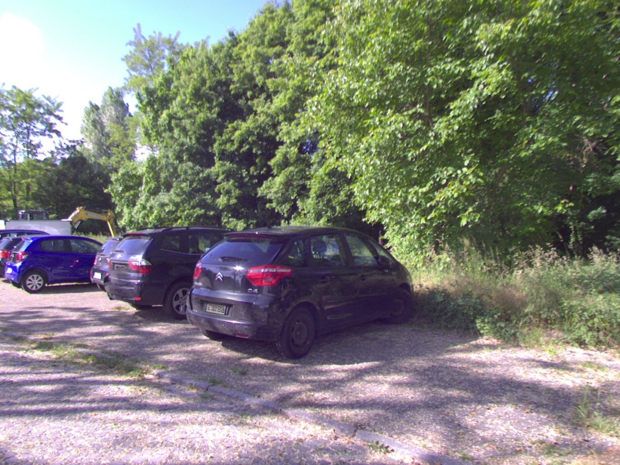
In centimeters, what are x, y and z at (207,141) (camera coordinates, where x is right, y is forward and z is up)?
(-676, 2921, 580)

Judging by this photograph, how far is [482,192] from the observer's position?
43.2 feet

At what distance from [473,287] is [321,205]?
1372cm

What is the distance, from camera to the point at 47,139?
44071 millimetres

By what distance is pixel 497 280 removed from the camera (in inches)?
353

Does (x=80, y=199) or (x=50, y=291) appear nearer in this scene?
(x=50, y=291)

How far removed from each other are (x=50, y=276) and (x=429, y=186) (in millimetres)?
10610

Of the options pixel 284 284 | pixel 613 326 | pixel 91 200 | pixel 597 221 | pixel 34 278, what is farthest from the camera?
pixel 91 200

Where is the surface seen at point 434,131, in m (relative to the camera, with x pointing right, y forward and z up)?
(3.63, 13.73, 2.88)

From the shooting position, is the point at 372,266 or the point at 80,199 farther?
the point at 80,199

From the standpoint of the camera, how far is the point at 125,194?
35719 millimetres

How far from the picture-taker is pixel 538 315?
719cm

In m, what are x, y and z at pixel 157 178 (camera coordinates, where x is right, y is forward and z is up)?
(-10.88, 31.53, 3.76)

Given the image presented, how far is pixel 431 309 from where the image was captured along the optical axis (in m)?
8.04

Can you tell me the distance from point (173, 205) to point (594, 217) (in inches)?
853

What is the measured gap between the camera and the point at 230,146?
26.4 meters

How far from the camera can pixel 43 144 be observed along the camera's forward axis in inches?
1753

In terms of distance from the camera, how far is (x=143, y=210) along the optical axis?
3060cm

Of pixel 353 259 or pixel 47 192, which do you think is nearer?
pixel 353 259

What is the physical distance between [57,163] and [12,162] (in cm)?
492

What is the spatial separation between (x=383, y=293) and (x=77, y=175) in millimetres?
45261

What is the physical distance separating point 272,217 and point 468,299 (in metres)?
21.2

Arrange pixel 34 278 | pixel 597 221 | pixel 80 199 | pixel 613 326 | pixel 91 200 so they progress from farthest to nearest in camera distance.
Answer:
1. pixel 91 200
2. pixel 80 199
3. pixel 597 221
4. pixel 34 278
5. pixel 613 326
